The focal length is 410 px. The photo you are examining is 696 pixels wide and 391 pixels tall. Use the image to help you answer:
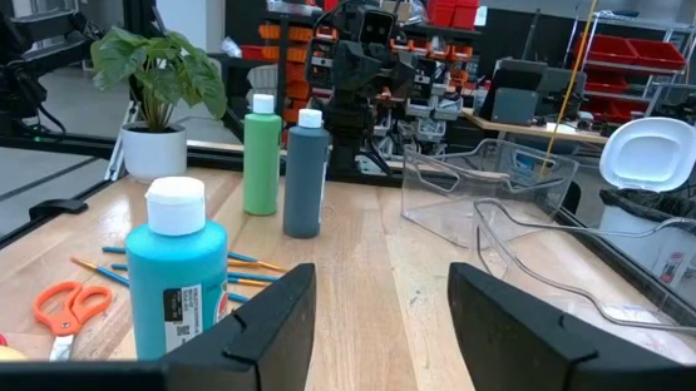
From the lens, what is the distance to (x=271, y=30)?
9.239 ft

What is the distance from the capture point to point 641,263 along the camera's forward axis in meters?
0.520

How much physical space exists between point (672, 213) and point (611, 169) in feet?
1.058

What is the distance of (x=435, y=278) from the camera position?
1.528 ft

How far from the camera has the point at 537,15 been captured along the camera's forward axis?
4539 millimetres

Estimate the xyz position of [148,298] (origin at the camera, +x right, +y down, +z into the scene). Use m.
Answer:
(-0.098, 0.051, 0.195)

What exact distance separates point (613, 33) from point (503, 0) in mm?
1242

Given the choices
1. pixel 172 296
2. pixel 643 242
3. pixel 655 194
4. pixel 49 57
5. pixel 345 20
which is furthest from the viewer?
pixel 655 194

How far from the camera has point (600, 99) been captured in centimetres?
443.2

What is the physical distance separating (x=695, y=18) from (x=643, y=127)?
3730 millimetres

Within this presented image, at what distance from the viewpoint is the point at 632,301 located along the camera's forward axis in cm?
46.5

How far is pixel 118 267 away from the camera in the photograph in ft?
1.345

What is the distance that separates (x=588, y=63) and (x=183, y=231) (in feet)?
16.778

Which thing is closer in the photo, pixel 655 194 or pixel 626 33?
pixel 655 194

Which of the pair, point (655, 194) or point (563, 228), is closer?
point (563, 228)

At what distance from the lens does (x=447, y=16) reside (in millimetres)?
2204

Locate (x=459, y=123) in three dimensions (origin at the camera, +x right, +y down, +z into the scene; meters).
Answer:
(0.693, -0.447, 2.549)

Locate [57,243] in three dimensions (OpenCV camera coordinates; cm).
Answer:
(-32.5, 5.4, 44.2)

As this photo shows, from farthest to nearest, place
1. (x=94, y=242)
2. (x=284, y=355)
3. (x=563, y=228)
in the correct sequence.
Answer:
(x=563, y=228)
(x=94, y=242)
(x=284, y=355)

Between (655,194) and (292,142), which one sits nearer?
(292,142)

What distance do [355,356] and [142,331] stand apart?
0.181m

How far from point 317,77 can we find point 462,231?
29.2 cm

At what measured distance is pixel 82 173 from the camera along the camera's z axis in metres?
3.173
